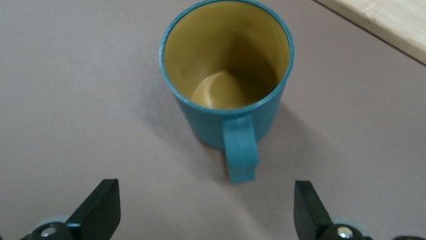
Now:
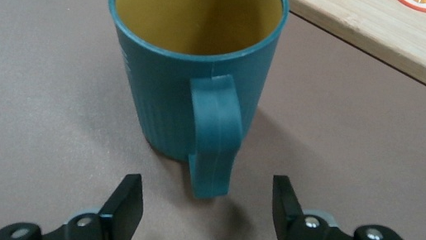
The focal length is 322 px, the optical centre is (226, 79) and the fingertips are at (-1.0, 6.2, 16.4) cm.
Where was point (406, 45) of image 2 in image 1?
[419, 35]
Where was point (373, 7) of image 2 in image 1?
out of view
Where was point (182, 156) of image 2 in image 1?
[221, 147]
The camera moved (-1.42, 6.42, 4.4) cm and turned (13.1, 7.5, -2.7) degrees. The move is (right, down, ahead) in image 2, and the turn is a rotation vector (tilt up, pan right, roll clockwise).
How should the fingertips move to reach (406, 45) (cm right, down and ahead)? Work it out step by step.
In image 1: (419, 35)
Lens distortion: small
Without the rotation = (419, 35) rotated by (-13.1, -7.5, 2.7) degrees = (365, 117)
Shift in y = 117 - 45 = 72 px
Pixels from centre = 117 - 79 = 38 px
Depth = (focal length * move down - pixels from centre * move ahead) / shift = (322 * 6.42 - 38 * 4.4) / 72 = (2067.24 - 167.2) / 72 = 1900.04 / 72 = 26.4 cm
Right of the camera = (x - centre x) * depth / focal length = (406 - 226) * 26.4 / 322 = 14.8 cm
Down from the camera = (y - centre y) * depth / focal length = (45 - 79) * 26.4 / 322 = -2.8 cm
From the fingertips = (right, down, depth) - fingertips = (14.8, -2.8, 26.4) - (-1.0, 6.2, 16.4) = (15.8, -9.0, 10.0) cm
Between the fingers? no
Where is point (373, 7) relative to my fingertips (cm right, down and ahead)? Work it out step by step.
In image 1: out of view, so can't triangulate
Depth by eye ≈ 29.6 cm
Right of the camera = (x - centre x) * depth / focal length = (373 - 226) * 29.6 / 322 = 13.5 cm
Down from the camera = (y - centre y) * depth / focal length = (7 - 79) * 29.6 / 322 = -6.6 cm
From the fingertips = (right, down, depth) - fingertips = (13.5, -6.6, 29.6) - (-1.0, 6.2, 16.4) = (14.5, -12.8, 13.2) cm
Between the fingers? no
